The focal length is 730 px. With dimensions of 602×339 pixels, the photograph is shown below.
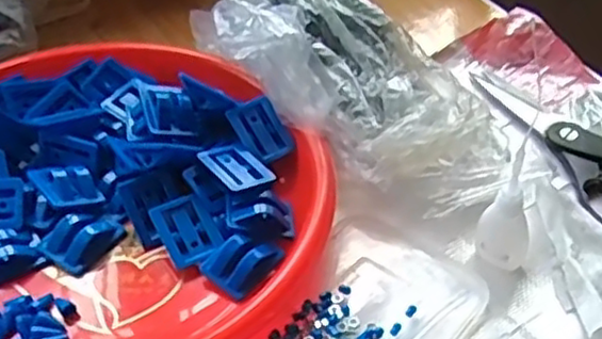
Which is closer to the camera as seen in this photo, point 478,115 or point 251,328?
point 251,328

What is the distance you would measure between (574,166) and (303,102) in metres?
0.206

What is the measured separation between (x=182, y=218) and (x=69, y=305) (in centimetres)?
8.5

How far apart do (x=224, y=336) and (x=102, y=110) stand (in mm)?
206

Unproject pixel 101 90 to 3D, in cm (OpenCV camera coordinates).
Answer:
(-14.3, -5.7, 55.9)

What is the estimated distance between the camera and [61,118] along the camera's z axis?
531 mm

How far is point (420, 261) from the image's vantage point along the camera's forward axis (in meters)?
0.465

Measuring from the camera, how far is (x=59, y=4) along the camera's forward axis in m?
0.694

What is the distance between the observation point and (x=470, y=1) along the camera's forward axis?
0.695 meters

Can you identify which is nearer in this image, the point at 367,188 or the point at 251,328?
the point at 251,328

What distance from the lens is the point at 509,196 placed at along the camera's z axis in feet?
1.408

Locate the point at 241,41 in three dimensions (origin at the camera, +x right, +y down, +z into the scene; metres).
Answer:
(-0.035, -0.079, 0.466)

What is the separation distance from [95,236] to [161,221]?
0.043 meters

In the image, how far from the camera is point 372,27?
0.560 metres

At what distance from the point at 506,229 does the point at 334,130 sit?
140 millimetres

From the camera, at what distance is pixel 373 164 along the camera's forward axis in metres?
0.495

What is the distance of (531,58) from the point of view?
2.041 ft

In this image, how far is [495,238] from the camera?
1.485 feet

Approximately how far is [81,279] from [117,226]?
0.133ft

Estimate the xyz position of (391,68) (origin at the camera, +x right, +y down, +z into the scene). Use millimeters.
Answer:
(68, -74, 540)
